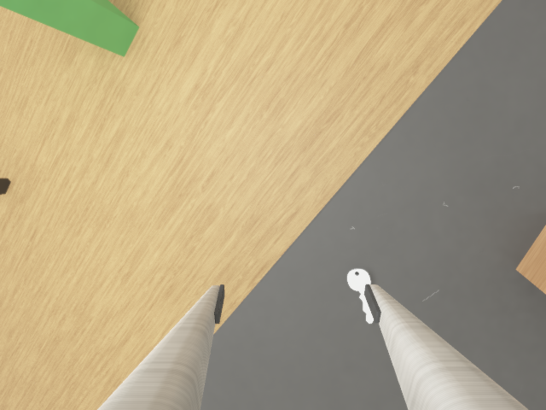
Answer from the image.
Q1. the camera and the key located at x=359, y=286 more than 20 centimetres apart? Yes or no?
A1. yes

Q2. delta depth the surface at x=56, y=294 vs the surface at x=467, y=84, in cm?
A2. 145 centimetres

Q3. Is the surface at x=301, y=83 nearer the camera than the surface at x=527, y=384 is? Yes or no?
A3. no

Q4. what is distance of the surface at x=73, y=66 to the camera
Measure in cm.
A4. 149 centimetres

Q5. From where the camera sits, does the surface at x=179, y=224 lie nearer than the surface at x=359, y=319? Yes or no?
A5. no

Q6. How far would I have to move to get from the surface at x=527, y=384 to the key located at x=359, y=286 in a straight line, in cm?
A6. 15 centimetres

